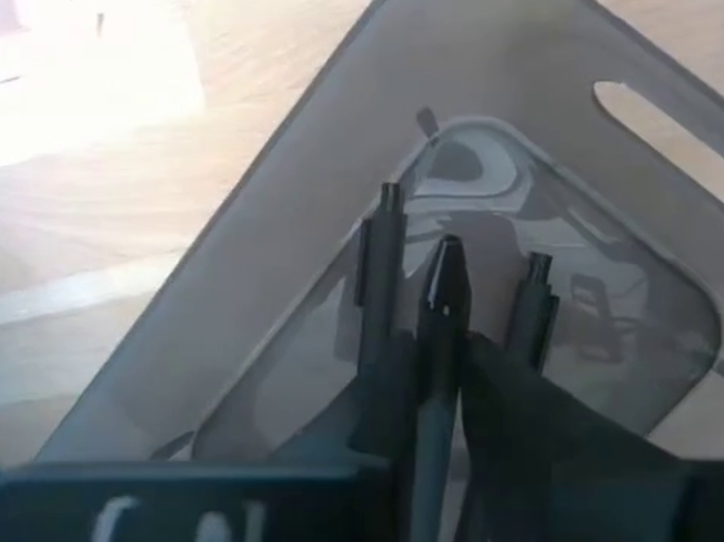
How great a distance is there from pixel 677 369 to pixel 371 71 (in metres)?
0.144

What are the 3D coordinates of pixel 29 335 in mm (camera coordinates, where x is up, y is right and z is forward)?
(-26, -136, 213)

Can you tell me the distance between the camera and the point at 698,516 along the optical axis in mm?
35

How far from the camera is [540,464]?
62 mm

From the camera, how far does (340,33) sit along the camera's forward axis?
17.4 centimetres

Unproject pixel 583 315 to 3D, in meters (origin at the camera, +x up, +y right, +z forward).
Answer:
(-0.015, 0.074, 0.161)

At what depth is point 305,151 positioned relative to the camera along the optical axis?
17.8 centimetres

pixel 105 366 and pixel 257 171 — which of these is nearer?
pixel 257 171

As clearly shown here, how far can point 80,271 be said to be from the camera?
205 mm

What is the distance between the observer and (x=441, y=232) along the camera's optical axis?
0.168 meters

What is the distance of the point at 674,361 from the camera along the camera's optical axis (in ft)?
0.512

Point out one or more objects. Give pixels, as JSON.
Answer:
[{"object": "black pen", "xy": [443, 294]}]

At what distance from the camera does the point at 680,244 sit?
152 millimetres

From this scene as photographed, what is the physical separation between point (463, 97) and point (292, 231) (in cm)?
7.5

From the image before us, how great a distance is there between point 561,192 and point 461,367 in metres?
0.083

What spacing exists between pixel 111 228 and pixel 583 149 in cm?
17.7
